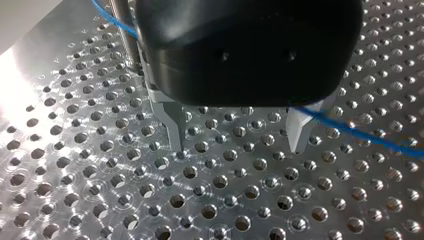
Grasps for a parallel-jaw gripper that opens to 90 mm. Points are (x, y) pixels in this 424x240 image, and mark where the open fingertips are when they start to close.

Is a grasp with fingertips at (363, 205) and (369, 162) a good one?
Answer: No

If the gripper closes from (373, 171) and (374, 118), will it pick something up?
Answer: Yes

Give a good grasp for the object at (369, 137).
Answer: [[373, 127], [374, 160]]

